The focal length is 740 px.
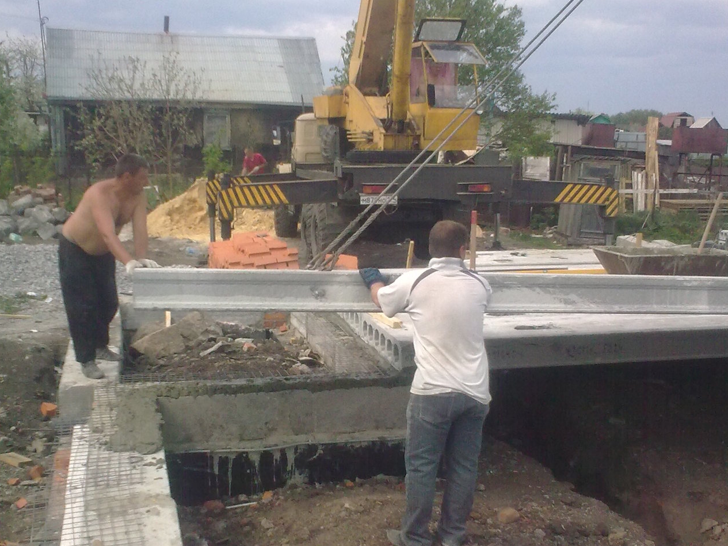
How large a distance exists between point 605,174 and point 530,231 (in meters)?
2.69

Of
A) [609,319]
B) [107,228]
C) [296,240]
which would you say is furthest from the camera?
[296,240]

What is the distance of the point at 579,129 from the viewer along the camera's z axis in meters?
35.1

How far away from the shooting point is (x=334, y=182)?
8.68 meters

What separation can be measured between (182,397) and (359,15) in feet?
24.5

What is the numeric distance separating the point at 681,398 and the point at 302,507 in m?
3.25

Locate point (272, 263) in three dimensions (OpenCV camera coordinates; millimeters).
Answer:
(-1020, -108, 8174)

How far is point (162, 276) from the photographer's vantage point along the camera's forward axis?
3.84m

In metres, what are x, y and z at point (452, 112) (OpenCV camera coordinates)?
(1.14, -2.08, 9.62)

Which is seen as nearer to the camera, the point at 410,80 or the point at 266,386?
the point at 266,386

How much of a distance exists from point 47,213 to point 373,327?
495 inches

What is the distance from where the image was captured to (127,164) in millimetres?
4434

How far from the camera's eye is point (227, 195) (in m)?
8.75

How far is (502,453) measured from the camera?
16.8ft

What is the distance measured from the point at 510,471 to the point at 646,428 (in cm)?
126

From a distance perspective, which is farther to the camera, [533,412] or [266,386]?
[533,412]

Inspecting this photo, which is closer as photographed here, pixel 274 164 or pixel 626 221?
pixel 626 221

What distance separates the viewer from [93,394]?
445cm

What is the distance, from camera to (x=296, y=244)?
556 inches

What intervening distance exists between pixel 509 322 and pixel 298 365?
5.71 feet

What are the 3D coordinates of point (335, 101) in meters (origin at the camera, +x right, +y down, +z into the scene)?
(-0.42, -2.52, 10.86)

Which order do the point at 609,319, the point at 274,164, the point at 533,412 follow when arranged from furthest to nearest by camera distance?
1. the point at 274,164
2. the point at 533,412
3. the point at 609,319

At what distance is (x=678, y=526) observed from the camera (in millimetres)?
4606
